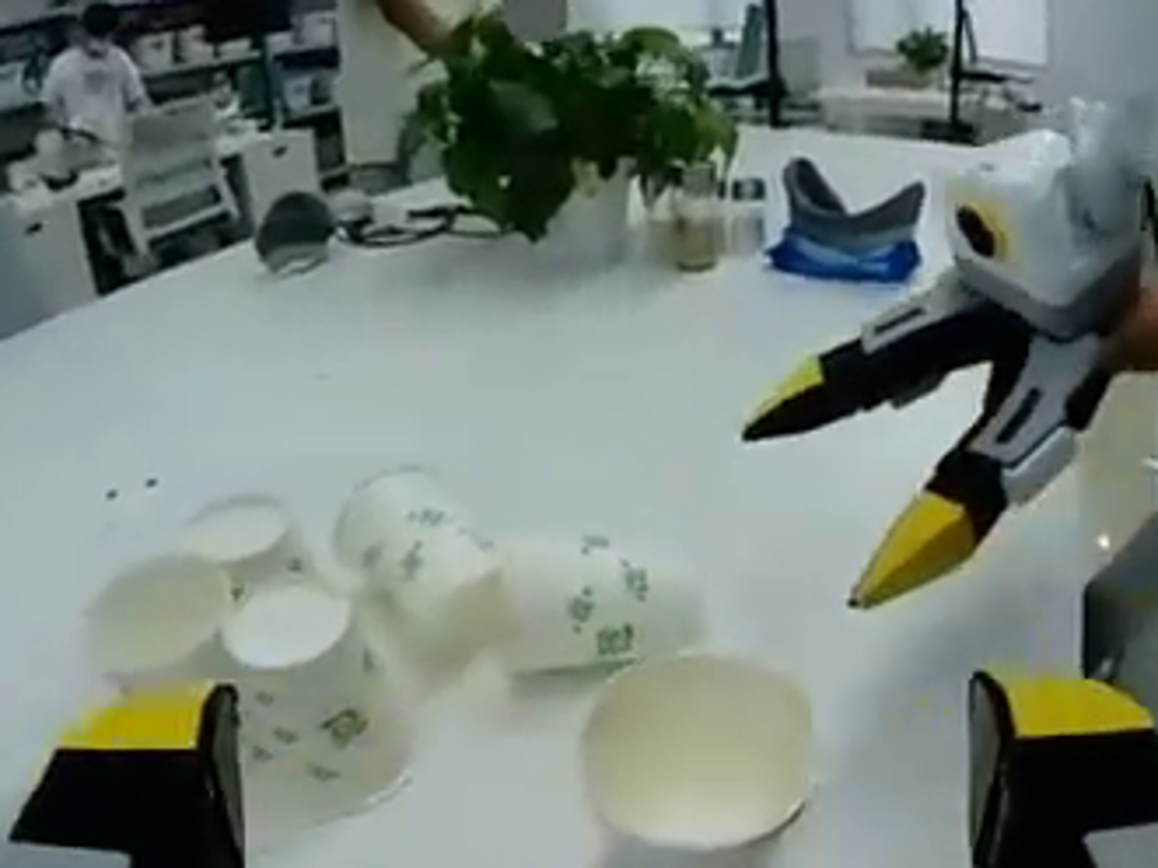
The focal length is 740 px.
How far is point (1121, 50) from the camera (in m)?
4.14
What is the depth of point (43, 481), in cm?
48.5
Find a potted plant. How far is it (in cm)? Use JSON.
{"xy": [547, 124], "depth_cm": 74.9}
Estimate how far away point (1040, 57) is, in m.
4.55
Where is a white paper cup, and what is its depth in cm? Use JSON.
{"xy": [694, 743], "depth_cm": 20.3}
